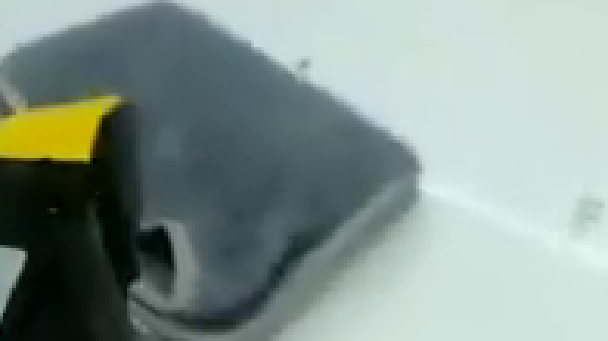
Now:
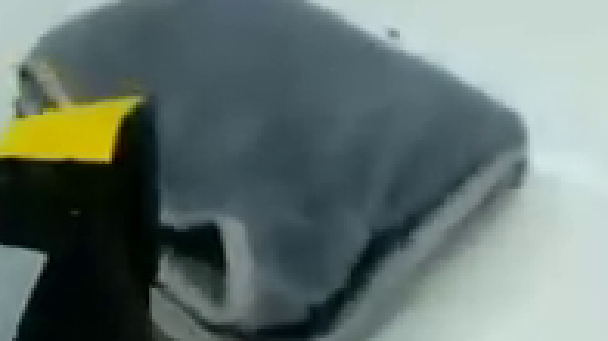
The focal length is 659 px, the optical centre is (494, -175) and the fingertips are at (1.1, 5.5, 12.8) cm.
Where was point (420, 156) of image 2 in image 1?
[329, 176]
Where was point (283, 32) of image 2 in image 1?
[213, 59]
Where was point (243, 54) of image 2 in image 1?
[180, 77]
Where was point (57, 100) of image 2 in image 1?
[15, 108]
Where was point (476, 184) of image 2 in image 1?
[374, 203]
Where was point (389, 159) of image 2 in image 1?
[303, 177]
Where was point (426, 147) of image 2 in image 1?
[334, 169]
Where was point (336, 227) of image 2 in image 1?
[260, 233]
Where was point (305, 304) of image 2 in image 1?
[234, 297]
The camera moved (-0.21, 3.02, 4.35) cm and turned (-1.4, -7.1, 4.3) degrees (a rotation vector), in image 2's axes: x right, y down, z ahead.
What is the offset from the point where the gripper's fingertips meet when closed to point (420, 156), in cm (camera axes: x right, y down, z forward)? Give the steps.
Same point in image 1: (329, 176)
Lens distortion: too large to triangulate
Estimated depth ≈ 21.6 cm
Right of the camera ≈ -2.7 cm
Down from the camera ≈ 12.0 cm
From the fingertips = (right, down, depth) - fingertips = (-2.7, 12.0, 21.6) - (1.1, 5.5, 12.8) = (-3.8, 6.5, 8.8) cm
Between the fingers? no
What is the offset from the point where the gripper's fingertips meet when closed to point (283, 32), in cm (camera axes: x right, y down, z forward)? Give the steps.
Same point in image 1: (213, 59)
Lens distortion: too large to triangulate
Estimated depth ≈ 27.8 cm
Right of the camera ≈ -9.6 cm
Down from the camera ≈ 9.4 cm
From the fingertips = (right, down, depth) - fingertips = (-9.6, 9.4, 27.8) - (1.1, 5.5, 12.8) = (-10.7, 3.9, 15.0) cm
Between the fingers? no
